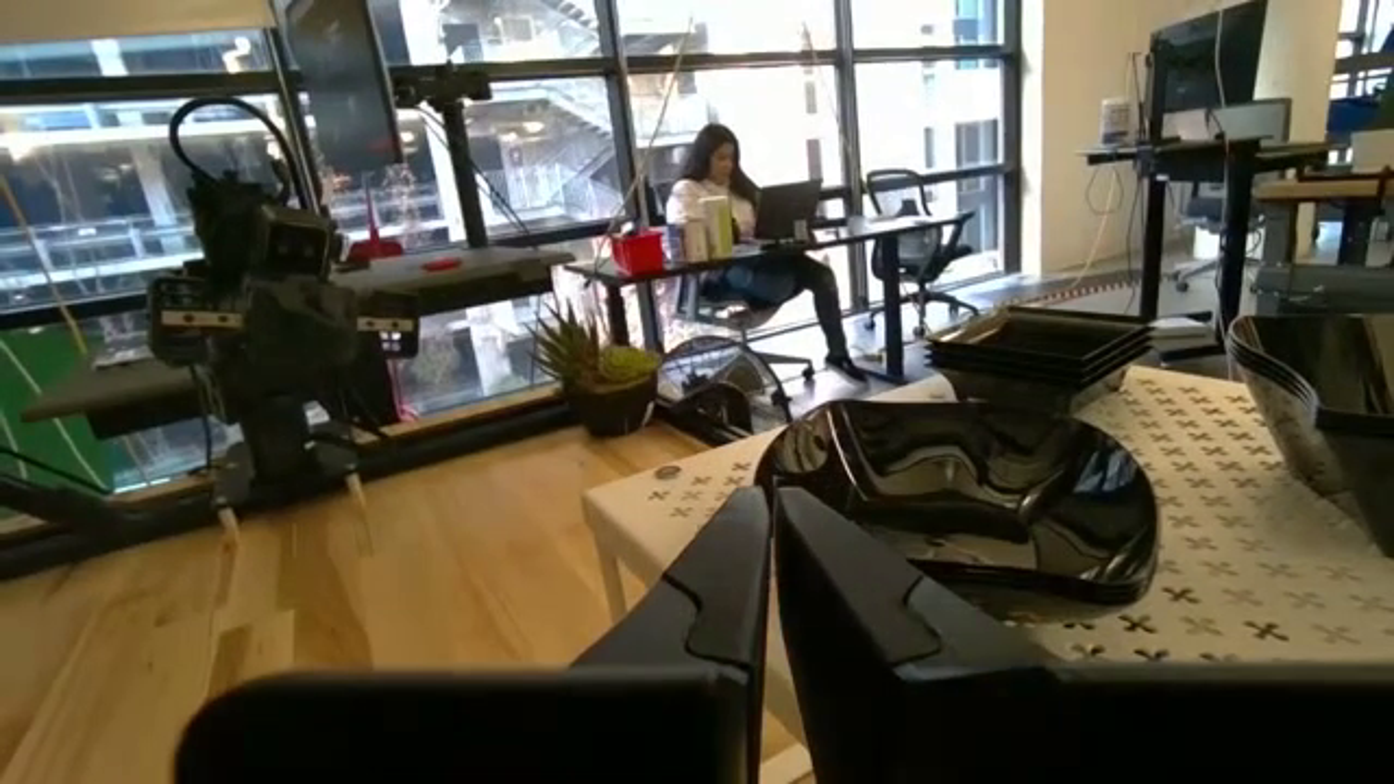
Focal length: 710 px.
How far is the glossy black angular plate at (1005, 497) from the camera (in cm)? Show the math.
True size: about 9.1 cm
Edges: (759, 475), (1157, 536)
Apparent size = sqrt((1157 - 759)^2 + (536 - 475)^2) = 403 px
Distance = focal length * true size / apparent size = 710 * 9.1 / 403 = 16.0 cm
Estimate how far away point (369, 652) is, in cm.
42.8
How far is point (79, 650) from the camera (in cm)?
46.7
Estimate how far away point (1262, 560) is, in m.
0.158
